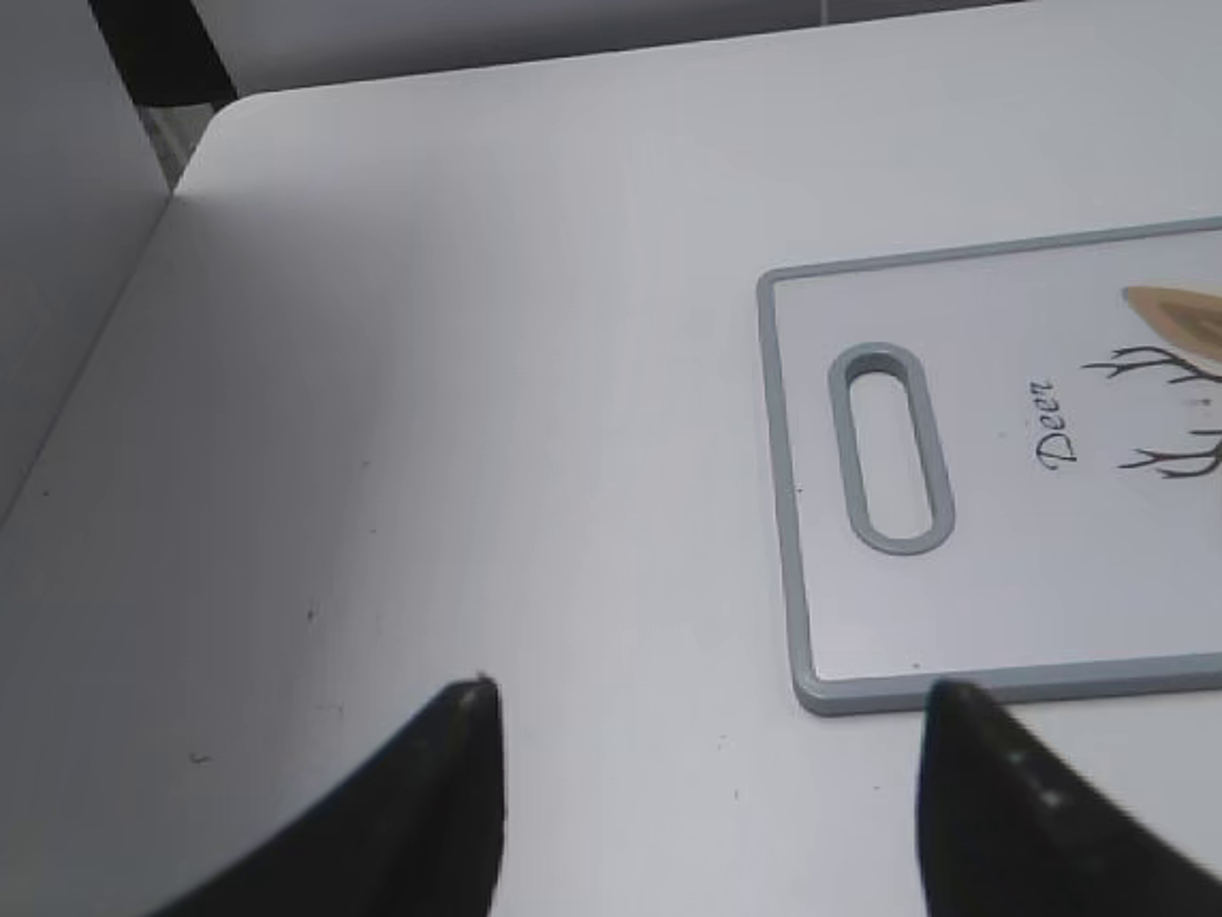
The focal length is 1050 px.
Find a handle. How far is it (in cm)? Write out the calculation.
Position in the image: (876, 358)
Endpoints: (840, 456), (938, 442)
Size in pixels = √((938 − 840)² + (456 − 442)²) = 99 px
Actual size ≈ 3.8 cm
Depth = focal length × actual size ÷ size in pixels = 1050 × 3.8 ÷ 99 = 40.3 cm
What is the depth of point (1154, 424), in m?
0.407
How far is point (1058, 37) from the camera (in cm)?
58.7
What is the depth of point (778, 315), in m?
0.471
